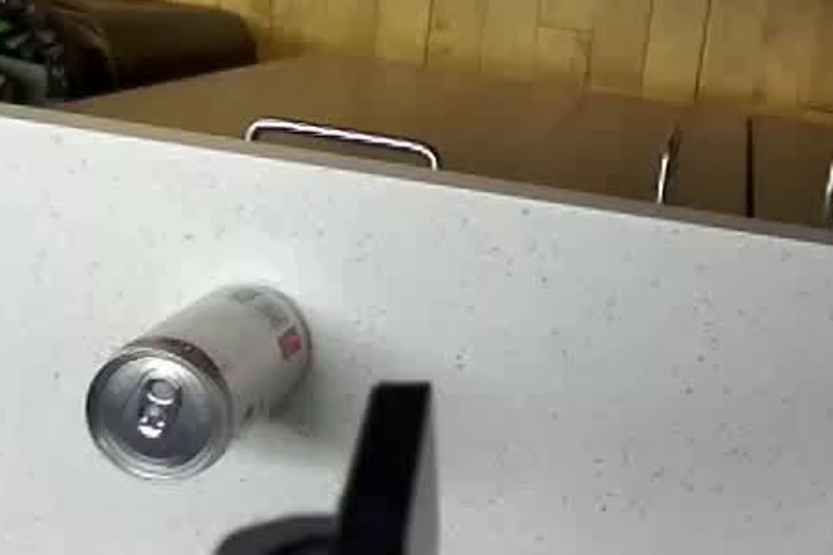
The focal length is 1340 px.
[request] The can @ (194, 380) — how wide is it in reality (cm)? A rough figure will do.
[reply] 5cm or so.
